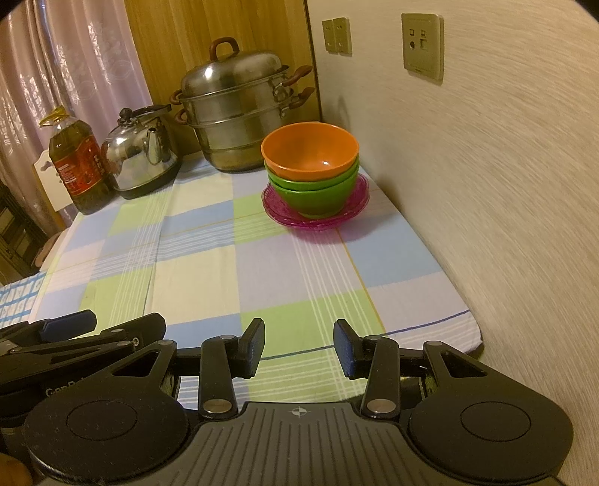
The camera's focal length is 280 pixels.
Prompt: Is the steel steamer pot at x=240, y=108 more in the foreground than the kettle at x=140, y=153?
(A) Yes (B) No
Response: (A)

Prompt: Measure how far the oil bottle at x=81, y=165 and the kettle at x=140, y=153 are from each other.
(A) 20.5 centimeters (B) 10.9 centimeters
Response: (A)

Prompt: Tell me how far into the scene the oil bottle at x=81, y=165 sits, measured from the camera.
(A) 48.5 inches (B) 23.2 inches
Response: (B)

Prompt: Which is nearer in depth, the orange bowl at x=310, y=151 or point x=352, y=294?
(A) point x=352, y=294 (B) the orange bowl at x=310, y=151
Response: (A)

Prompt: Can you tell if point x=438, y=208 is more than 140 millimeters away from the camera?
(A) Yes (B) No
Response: (A)

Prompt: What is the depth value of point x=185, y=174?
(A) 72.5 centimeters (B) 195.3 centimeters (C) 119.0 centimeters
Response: (A)

